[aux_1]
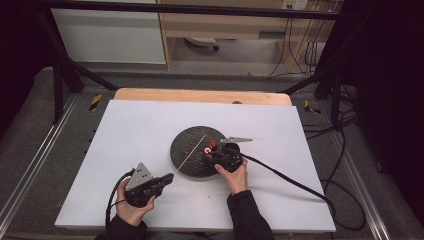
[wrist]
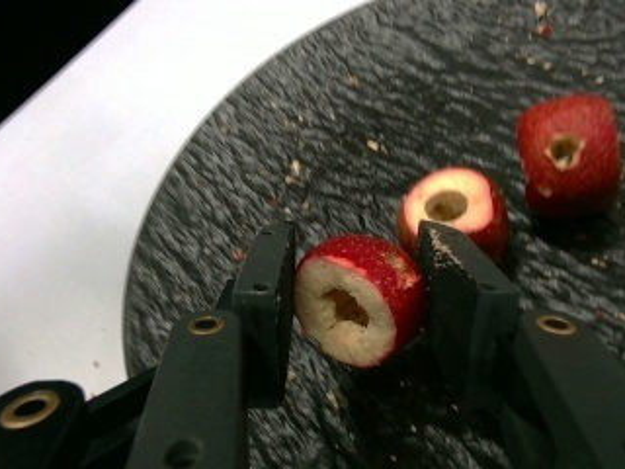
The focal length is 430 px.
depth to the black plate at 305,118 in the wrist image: 182 mm
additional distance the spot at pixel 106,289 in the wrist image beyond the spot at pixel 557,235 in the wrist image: 94 mm
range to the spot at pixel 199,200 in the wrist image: 179 mm
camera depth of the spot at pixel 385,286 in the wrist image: 84 mm
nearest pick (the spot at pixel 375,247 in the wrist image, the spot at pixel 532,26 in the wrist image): the spot at pixel 375,247 in the wrist image
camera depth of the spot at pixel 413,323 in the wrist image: 86 mm
